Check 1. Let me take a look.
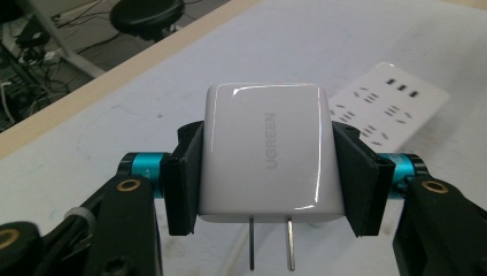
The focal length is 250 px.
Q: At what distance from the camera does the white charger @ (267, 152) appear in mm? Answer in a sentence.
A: In this image, the depth of the white charger @ (267, 152) is roughly 90mm.
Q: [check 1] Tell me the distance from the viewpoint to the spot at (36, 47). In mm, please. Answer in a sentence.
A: Relative to the camera, the spot at (36, 47) sits at a depth of 1574mm.
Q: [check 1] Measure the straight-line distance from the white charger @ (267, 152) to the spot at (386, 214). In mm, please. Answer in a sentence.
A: The straight-line distance between the white charger @ (267, 152) and the spot at (386, 214) is 193mm.
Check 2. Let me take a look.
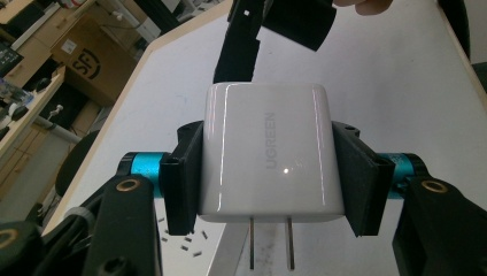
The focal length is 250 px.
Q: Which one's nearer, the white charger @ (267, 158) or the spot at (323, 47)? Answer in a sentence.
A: Comparing the white charger @ (267, 158) and the spot at (323, 47), the smaller distance from the camera belongs to the white charger @ (267, 158).
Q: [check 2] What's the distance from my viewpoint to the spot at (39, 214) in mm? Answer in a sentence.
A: Seen from the camera, the spot at (39, 214) lies at a depth of 1876mm.
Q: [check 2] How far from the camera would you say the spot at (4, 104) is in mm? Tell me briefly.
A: The spot at (4, 104) sits 1390mm from the camera.
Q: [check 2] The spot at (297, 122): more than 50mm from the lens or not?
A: Yep
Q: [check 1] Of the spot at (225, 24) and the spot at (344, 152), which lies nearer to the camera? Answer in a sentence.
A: Out of the spot at (225, 24) and the spot at (344, 152), closest to the camera is the spot at (344, 152).
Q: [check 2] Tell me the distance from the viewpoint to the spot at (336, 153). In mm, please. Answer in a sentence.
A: The spot at (336, 153) has a depth from the camera of 89mm.
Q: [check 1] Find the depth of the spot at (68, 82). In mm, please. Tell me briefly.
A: The spot at (68, 82) appears at a camera distance of 1390mm.
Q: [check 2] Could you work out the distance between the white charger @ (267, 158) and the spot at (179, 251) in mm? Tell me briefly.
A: The white charger @ (267, 158) and the spot at (179, 251) are 142mm apart.
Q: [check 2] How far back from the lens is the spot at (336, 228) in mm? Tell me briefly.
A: The spot at (336, 228) is at a depth of 168mm.
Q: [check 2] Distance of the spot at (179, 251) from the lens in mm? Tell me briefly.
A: The camera is separated from the spot at (179, 251) by 189mm.
